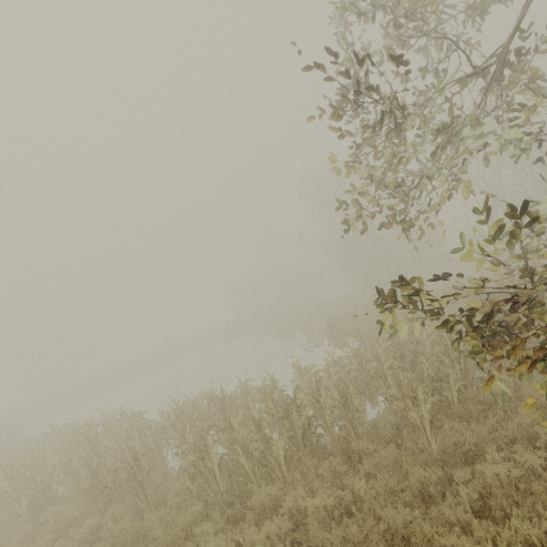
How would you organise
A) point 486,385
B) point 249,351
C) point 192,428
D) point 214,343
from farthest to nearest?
point 214,343
point 249,351
point 192,428
point 486,385

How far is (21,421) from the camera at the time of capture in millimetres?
28747

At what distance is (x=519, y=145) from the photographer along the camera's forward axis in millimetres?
4720

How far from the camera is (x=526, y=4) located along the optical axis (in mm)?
4594

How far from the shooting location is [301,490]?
21.7 ft

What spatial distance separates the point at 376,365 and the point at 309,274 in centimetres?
3390

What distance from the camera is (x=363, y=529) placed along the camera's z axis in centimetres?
527

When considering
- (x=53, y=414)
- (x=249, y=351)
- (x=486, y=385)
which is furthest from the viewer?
(x=53, y=414)

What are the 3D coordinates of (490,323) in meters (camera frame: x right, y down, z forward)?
(2.78, 0.64, 4.52)

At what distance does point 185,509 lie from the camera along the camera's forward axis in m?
8.23

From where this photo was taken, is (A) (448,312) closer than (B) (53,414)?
Yes

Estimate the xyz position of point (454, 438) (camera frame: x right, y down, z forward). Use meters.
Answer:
(3.38, 3.09, 6.60)

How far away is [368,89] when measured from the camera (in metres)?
4.32

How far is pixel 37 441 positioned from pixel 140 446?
29.4 ft

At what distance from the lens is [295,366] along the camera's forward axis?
39.6ft

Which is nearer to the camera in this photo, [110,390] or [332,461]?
[332,461]

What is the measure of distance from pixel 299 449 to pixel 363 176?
601 cm

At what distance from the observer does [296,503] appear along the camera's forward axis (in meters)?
6.32

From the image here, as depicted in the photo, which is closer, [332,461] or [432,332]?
[332,461]

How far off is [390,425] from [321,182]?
28.5m

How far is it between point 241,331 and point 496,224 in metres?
35.0
